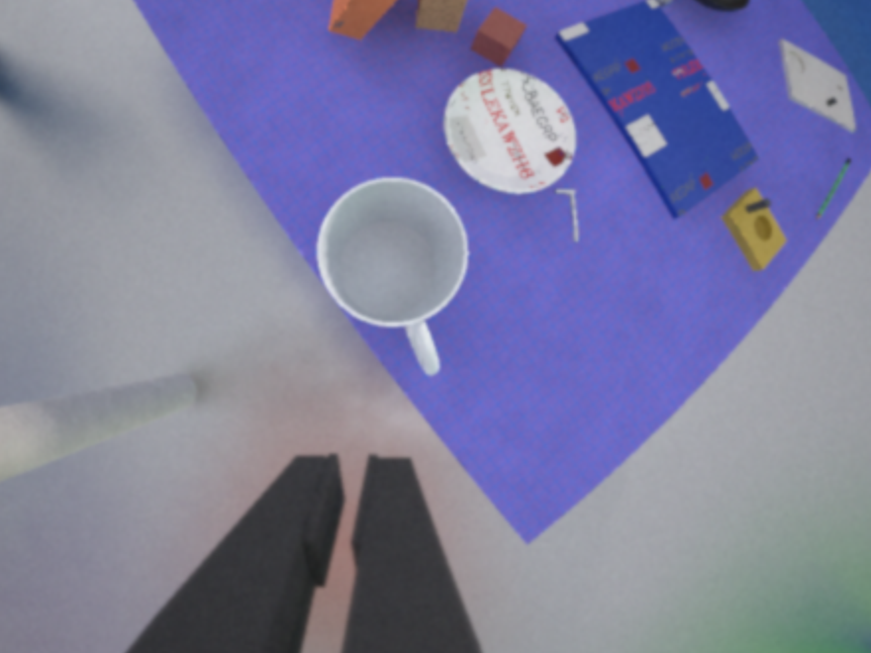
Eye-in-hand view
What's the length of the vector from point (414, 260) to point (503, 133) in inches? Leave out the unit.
5.7
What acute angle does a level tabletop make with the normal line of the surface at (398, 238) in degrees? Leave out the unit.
90
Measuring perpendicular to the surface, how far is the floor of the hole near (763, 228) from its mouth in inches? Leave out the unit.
0.5
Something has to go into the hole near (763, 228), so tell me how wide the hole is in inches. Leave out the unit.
1.1
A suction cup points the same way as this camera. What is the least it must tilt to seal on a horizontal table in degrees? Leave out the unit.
8
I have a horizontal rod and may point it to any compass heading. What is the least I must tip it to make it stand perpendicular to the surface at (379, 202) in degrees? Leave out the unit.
5
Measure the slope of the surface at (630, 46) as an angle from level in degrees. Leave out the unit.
0
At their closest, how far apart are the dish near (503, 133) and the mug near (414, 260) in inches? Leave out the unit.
2.3
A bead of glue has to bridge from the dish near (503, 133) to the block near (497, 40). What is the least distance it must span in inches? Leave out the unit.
0.5
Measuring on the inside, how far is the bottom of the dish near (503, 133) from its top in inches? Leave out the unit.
0.7
